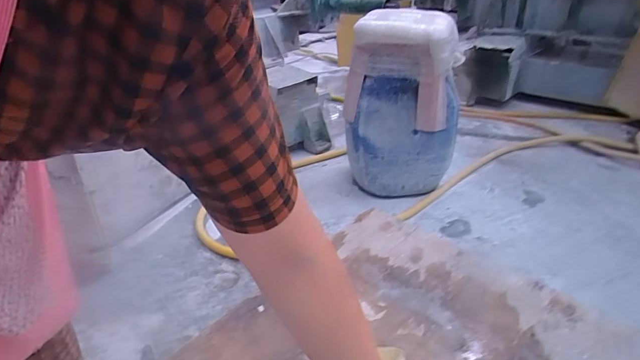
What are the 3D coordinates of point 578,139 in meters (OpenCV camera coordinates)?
(1.225, -0.194, 1.813)

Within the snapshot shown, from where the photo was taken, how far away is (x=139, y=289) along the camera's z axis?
45.15 inches

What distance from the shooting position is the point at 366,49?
1.286 m

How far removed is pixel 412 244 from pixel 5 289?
0.760 m

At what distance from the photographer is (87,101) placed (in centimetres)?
22.1

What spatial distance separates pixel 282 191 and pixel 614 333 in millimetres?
764

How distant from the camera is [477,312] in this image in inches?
29.98

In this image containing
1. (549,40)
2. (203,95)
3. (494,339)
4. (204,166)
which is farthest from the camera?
(549,40)

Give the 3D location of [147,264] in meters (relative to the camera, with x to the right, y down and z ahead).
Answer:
(-0.558, 0.274, 1.254)

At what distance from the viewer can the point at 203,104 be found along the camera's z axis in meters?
0.217

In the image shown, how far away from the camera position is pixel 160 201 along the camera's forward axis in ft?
4.892

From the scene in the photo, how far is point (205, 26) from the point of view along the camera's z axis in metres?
0.190

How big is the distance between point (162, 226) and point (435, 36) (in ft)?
3.900

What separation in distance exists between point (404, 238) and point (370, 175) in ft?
1.733

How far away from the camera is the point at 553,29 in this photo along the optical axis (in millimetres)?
2006

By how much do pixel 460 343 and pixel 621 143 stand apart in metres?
1.731

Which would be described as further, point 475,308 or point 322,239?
point 475,308

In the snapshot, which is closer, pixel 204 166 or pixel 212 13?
pixel 212 13

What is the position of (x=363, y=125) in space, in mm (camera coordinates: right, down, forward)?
(157, -197, 1388)

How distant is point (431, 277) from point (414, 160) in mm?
678

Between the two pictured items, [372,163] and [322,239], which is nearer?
[322,239]

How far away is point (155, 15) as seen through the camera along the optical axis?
0.577ft

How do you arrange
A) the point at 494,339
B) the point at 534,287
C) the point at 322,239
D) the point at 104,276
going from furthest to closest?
the point at 104,276
the point at 534,287
the point at 494,339
the point at 322,239
